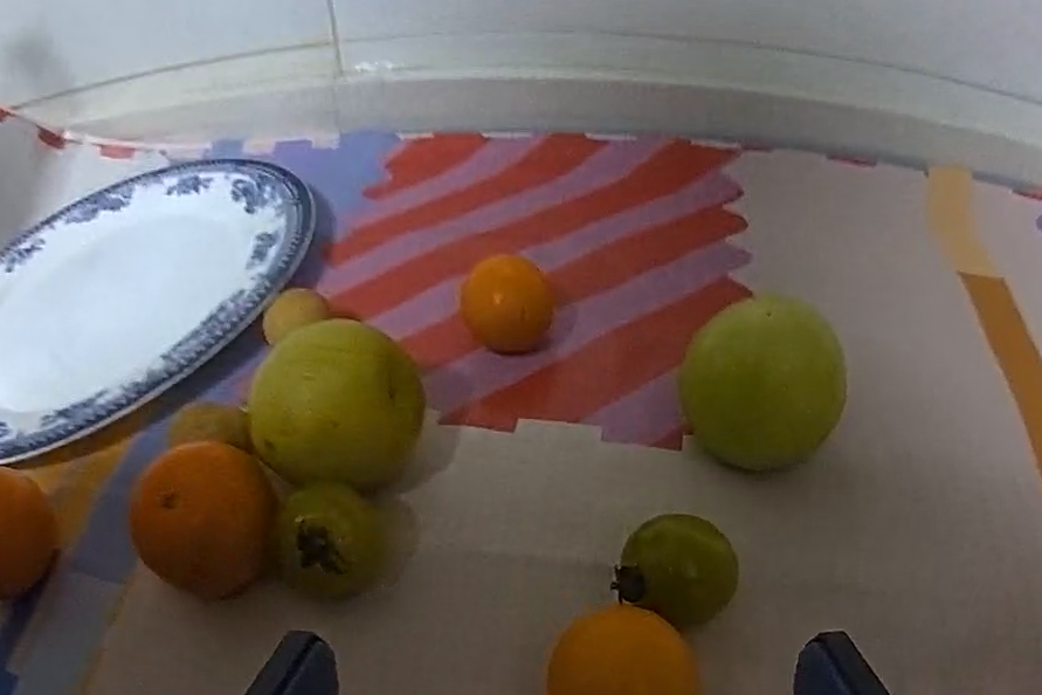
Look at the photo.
1. Once the picture is given a quarter turn to the right, is the small orange at (510,303) positioned lower or higher than the small green fruit at (680,572)?
higher
2. Compared with the small orange at (510,303), which side edge of the frame is the small green fruit at (680,572) closer to, right or left?
right
